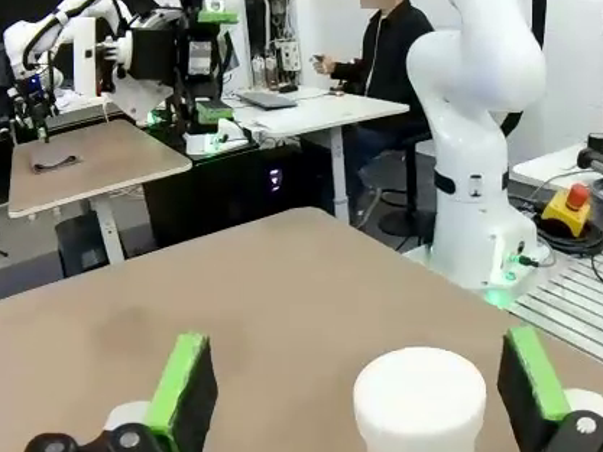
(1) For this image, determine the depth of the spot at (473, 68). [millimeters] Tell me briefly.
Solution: The distance from the camera to the spot at (473, 68) is 637 millimeters.
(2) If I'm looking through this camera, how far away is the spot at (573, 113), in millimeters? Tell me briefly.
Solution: The depth of the spot at (573, 113) is 2589 millimeters.
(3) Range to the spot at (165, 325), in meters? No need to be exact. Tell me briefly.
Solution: The estimated depth of the spot at (165, 325) from the camera is 0.57 meters.
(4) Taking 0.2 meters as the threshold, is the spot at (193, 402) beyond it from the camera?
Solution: no
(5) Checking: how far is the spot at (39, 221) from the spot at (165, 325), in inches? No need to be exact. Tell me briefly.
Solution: Between the spot at (39, 221) and the spot at (165, 325), the distance is 139 inches.
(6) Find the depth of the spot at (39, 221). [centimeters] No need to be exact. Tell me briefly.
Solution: Relative to the camera, the spot at (39, 221) sits at a depth of 360 centimeters.
